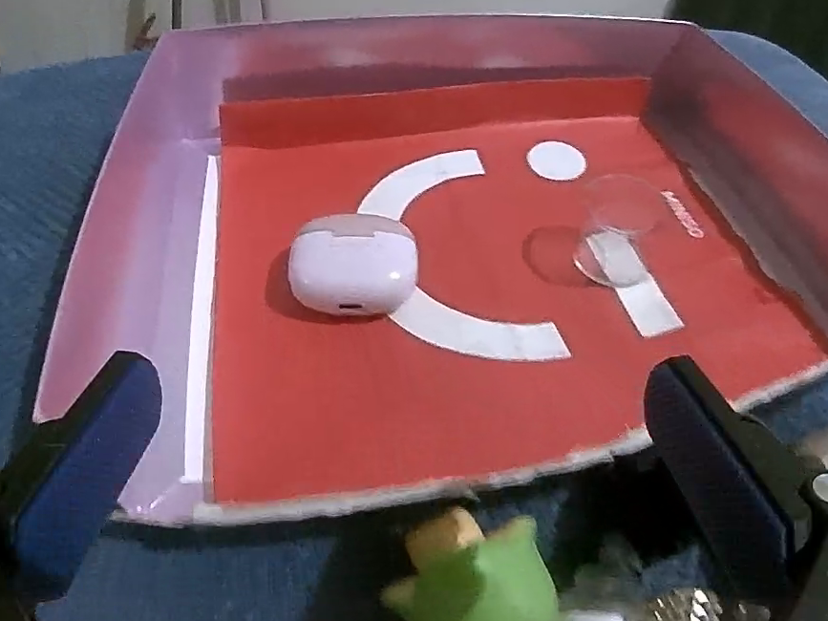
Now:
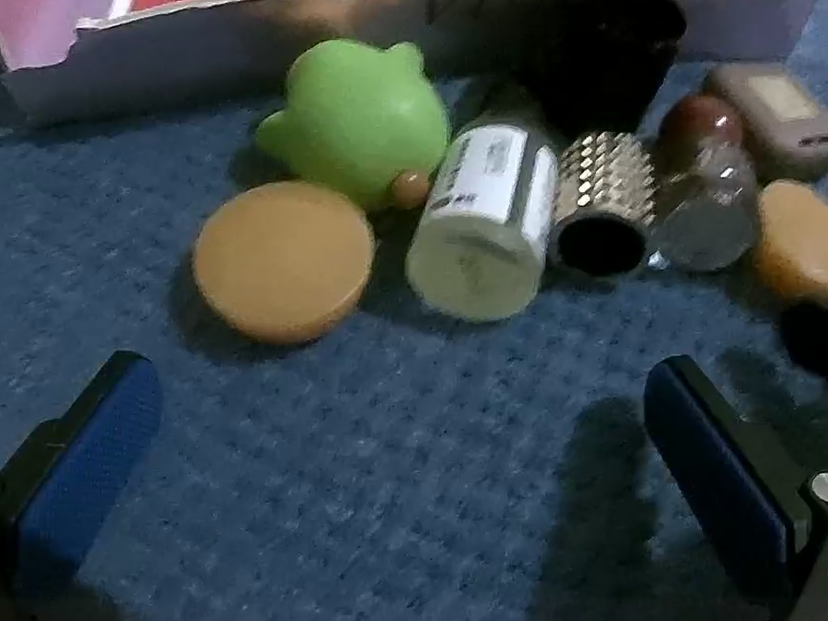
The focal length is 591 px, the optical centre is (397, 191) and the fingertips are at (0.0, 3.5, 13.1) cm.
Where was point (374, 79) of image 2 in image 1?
[499, 581]
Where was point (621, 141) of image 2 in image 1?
[697, 604]
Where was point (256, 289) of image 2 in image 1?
out of view
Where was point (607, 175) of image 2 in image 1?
out of view
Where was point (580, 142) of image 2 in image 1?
[666, 601]
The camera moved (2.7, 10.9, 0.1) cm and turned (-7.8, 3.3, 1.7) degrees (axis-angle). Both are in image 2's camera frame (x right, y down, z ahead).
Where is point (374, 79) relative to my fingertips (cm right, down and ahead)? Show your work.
In image 1: (499, 581)
Lens distortion: too large to triangulate
Estimated depth ≈ 13.7 cm
Right of the camera = (x − centre x) × depth ÷ focal length = (374 − 397) × 13.7 ÷ 591 = -0.5 cm
Down from the camera = (y − centre y) × depth ÷ focal length = (79 − 191) × 13.7 ÷ 591 = -2.6 cm
Offset = (right, down, depth) − fingertips = (-0.5, -2.6, 13.7) − (0.0, 3.5, 13.1) = (-0.5, -6.1, 0.6) cm
Between the fingers? no
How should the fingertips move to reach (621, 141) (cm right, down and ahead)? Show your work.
In image 1: (697, 604)
Lens distortion: too large to triangulate
Estimated depth ≈ 14.2 cm
Right of the camera ≈ 5.7 cm
Down from the camera ≈ -1.3 cm
Offset = (right, down, depth) − fingertips = (5.7, -1.3, 14.2) − (0.0, 3.5, 13.1) = (5.7, -4.8, 1.1) cm
Between the fingers? no
